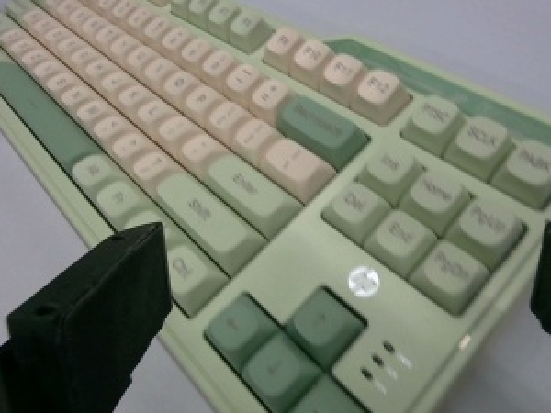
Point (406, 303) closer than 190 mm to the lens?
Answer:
yes
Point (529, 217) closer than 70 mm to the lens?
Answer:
no
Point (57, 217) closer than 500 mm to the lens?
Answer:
yes
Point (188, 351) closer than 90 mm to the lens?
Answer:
no
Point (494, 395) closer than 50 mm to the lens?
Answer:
no
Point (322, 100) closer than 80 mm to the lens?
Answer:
no
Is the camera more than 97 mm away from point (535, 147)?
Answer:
yes
